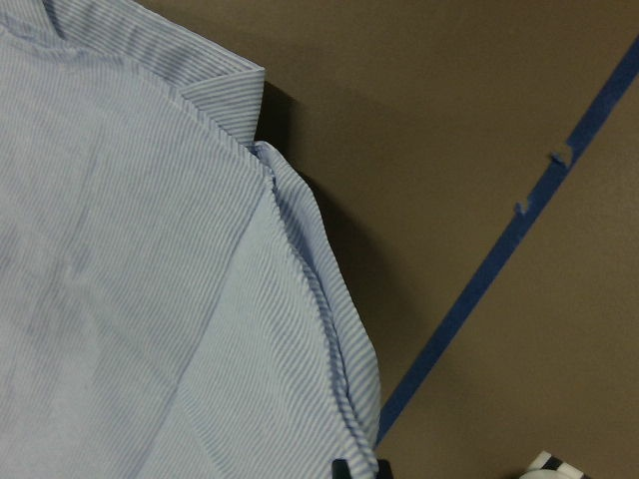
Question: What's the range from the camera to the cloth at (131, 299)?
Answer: 26.8 cm.

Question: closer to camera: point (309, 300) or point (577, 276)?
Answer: Point (309, 300).

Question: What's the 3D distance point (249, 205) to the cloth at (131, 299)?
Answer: 9.7 cm.

